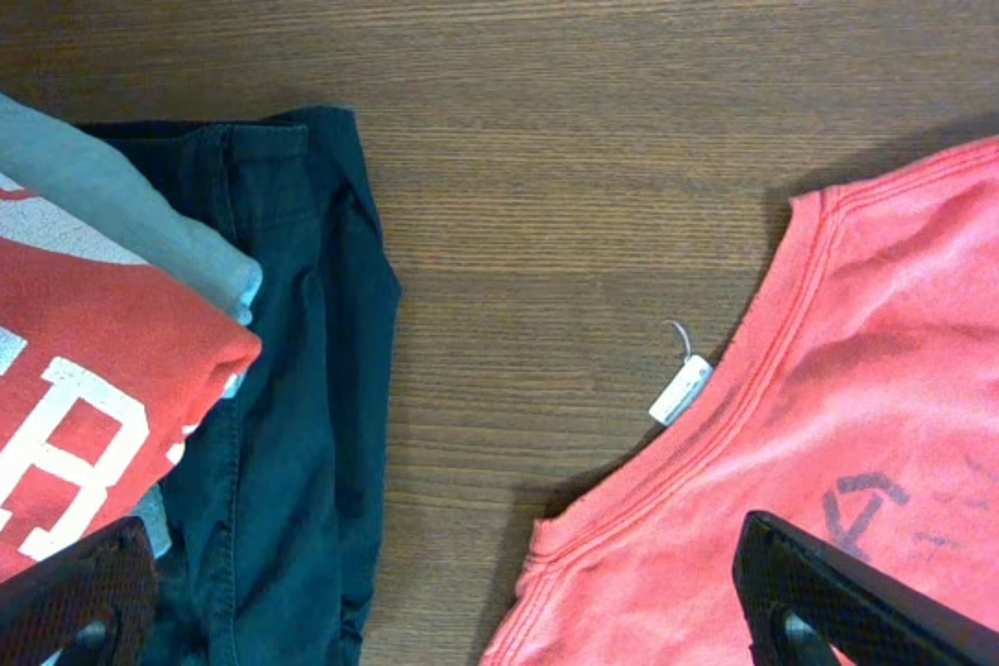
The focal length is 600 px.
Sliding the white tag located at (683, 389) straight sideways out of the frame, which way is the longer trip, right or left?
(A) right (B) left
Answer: (B) left
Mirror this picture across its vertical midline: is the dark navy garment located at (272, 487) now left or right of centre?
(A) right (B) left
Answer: (A) right
